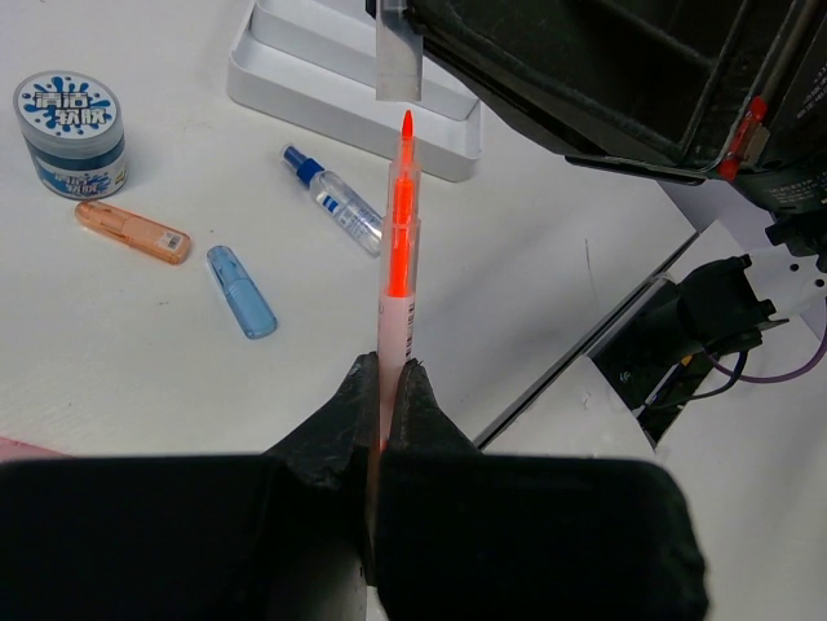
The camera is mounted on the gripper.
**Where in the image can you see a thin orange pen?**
(401, 246)

